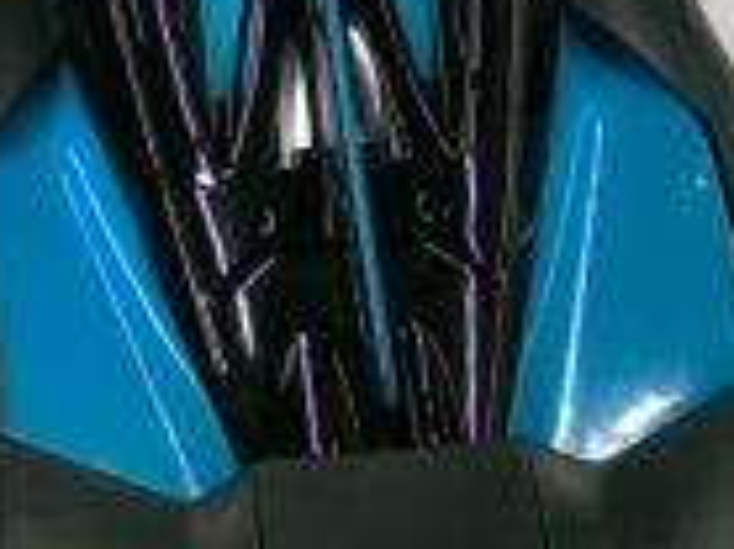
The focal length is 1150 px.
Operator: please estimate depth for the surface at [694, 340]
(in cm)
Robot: 7.5cm
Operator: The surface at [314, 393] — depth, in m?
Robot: 0.071m
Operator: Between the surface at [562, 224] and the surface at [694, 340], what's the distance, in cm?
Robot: 1.1cm
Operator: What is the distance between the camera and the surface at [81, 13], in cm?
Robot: 7.8cm
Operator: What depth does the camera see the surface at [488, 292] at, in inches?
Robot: 2.9in
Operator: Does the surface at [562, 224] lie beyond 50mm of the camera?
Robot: Yep
